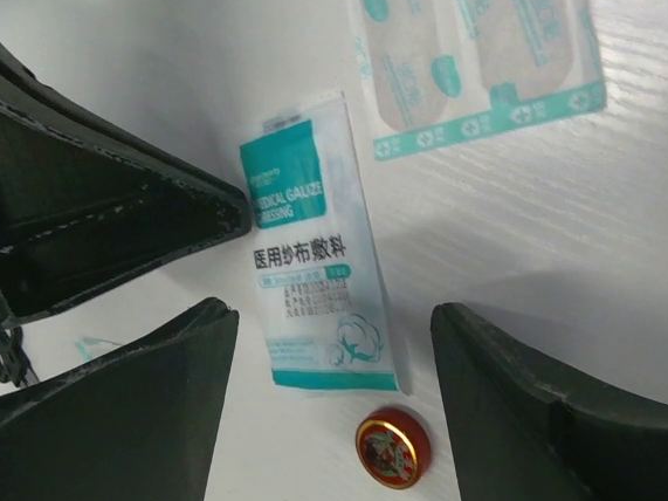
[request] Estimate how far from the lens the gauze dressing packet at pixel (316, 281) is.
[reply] 178 mm
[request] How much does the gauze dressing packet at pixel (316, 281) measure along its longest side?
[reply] 98 mm
